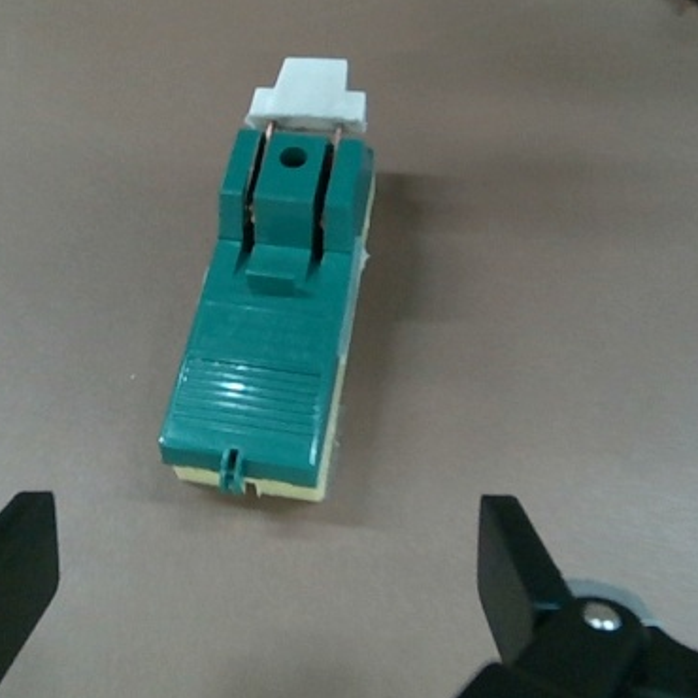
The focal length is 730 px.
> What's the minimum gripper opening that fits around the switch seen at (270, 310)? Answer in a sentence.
I'd put it at 4.7 centimeters.
